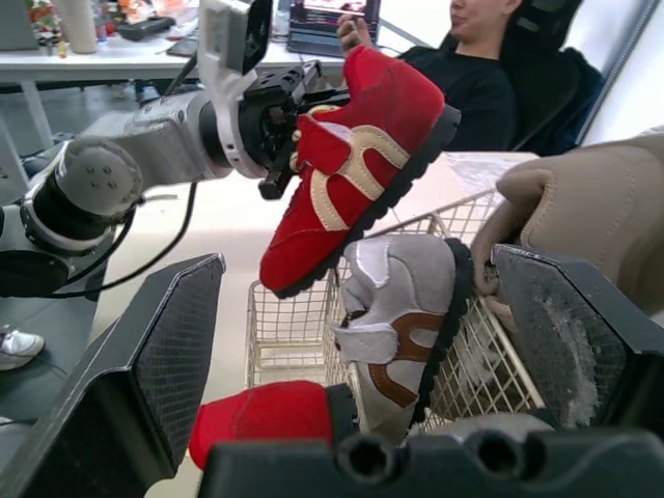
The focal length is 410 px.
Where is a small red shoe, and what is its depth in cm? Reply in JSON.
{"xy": [363, 150], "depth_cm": 20.2}
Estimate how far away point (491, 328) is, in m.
0.216
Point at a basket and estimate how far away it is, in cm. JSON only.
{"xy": [482, 379], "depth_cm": 23.0}
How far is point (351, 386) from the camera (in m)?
0.226
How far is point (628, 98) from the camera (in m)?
0.851
